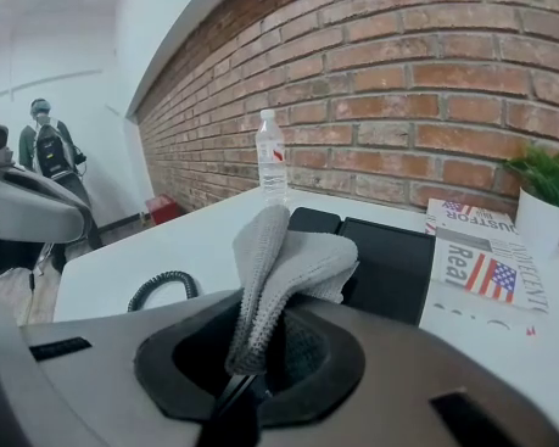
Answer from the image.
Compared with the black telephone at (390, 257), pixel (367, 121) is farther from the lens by 23.2 centimetres.
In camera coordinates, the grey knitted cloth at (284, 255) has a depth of 10.7 centimetres.
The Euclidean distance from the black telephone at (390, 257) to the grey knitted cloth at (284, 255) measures 7.6 centimetres.
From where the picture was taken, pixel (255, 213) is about 42.6 centimetres away.
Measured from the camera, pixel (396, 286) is 10.8 centimetres away.
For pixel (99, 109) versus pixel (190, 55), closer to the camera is pixel (190, 55).
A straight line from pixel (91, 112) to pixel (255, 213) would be 277.5 centimetres long.
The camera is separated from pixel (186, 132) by 89.6 centimetres.
